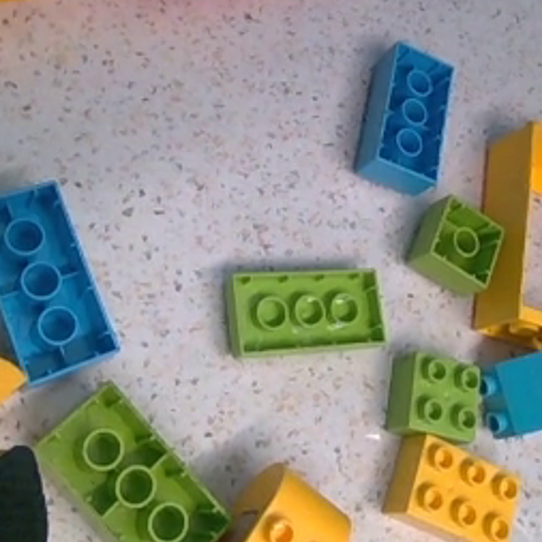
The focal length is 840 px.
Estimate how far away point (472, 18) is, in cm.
44.6
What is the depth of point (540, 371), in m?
0.354
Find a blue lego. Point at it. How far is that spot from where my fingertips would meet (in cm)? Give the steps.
Where the fingertips would meet: pixel (364, 495), depth ≈ 9.3 cm
Blue lego: pixel (37, 277), depth ≈ 28.4 cm
Forward = object depth - fingertip depth = 28.4 - 9.3 = 19.1 cm
Right of the fingertips ≈ -10.9 cm
Down from the fingertips ≈ -0.4 cm
Total distance = √(forward² + right² + down²) = √(19.1² + (-10.9)² + (-0.4)²) = 22.0 cm
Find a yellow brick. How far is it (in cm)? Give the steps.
Position in the image: (446, 491)
Edges: (395, 468), (513, 520)
Apparent span = √((513 - 395)² + (520 - 468)²) = 129 px
Actual span ≈ 5.2 cm
Distance = focal length · actual span / apparent span = 840 · 5.2 / 129 = 33.9 cm
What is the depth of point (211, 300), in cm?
32.5
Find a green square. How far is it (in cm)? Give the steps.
Position in the image: (455, 249)
Edges: (419, 227), (493, 264)
Apparent span = √((493 - 419)² + (264 - 227)²) = 83 px
Actual span ≈ 3.7 cm
Distance = focal length · actual span / apparent span = 840 · 3.7 / 83 = 37.4 cm
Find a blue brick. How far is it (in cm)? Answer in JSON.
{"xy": [536, 393], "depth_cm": 35.3}
